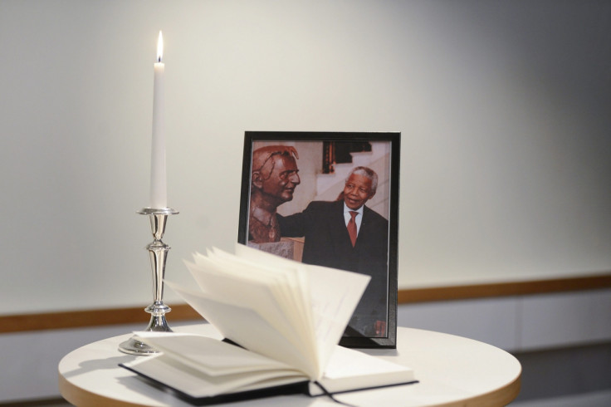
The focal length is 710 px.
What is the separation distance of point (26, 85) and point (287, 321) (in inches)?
36.6

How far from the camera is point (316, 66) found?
1.64m

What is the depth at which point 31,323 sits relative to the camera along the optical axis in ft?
4.62

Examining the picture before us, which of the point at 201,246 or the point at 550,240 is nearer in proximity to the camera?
the point at 201,246

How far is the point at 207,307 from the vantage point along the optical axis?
32.4 inches

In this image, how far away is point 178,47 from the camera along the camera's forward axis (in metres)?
1.52

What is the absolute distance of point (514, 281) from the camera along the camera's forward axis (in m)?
1.89

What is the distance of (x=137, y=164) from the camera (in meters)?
1.49

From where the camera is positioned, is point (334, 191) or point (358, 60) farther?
point (358, 60)

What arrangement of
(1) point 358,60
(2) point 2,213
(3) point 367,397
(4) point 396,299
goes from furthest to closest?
(1) point 358,60 → (2) point 2,213 → (4) point 396,299 → (3) point 367,397

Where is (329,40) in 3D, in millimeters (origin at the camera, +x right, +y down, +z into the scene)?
(55, -378, 1646)

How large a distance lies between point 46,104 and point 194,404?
0.89 meters

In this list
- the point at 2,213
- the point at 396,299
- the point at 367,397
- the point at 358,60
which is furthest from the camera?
the point at 358,60

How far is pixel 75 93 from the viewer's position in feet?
4.73

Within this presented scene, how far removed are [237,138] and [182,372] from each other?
855 millimetres

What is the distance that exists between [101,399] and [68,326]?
70 centimetres

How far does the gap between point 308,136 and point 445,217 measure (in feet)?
2.69

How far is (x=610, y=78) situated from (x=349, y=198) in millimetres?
1292

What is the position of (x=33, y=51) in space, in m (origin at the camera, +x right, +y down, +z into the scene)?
(-0.54, -0.30, 1.41)

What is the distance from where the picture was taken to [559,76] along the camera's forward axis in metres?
1.93

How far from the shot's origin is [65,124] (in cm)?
144

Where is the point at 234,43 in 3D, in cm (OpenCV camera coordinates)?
(-16, -35, 156)
